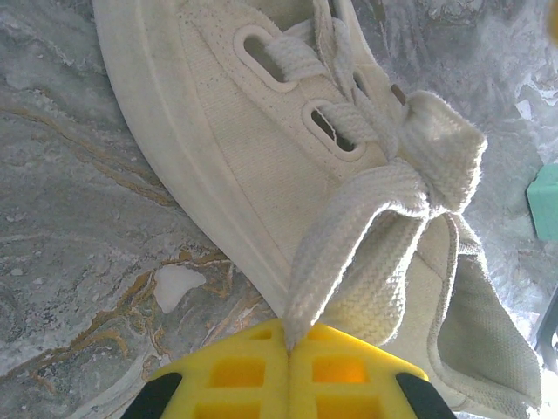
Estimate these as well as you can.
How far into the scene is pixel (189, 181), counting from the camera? Roughly 12.0 cm from the viewpoint.
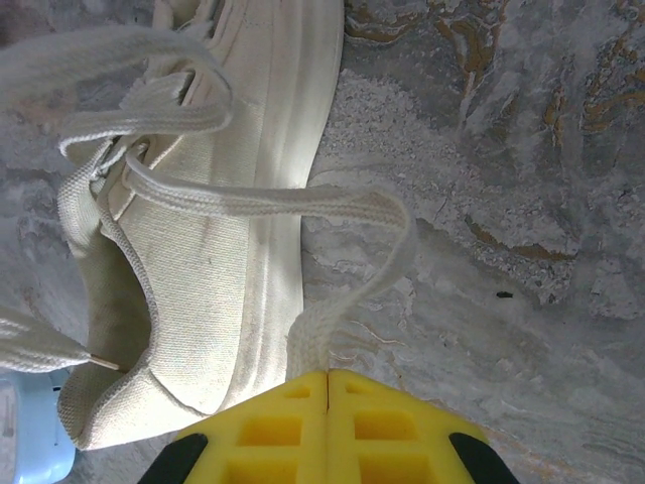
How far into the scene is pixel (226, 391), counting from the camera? Roughly 17.1 cm from the viewpoint.
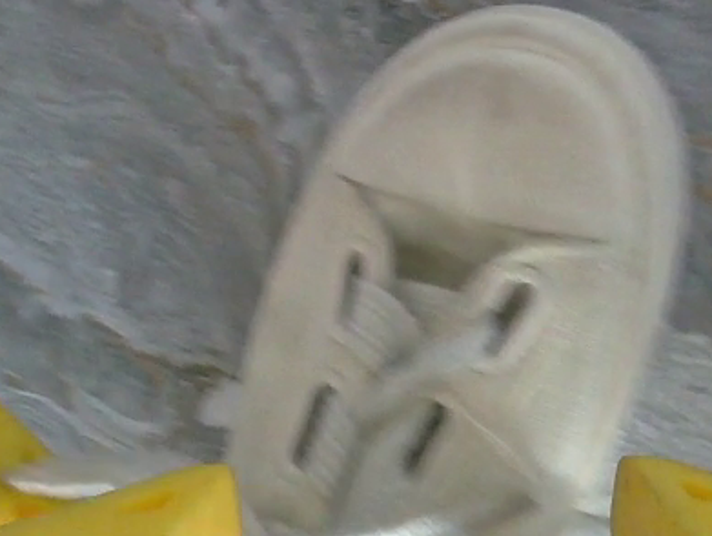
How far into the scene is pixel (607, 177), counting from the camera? Roughly 14.1 cm from the viewpoint.
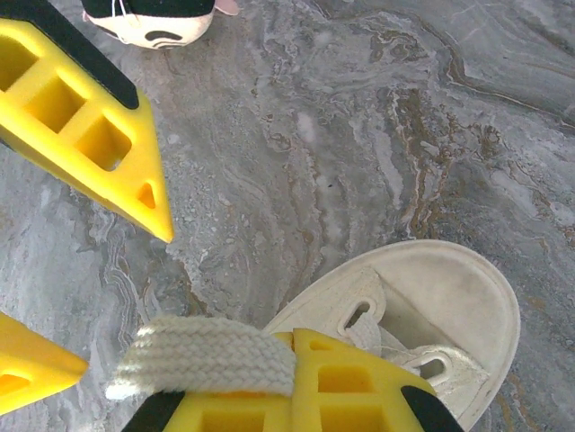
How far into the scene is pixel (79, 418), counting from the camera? Roughly 20.6 cm from the viewpoint.
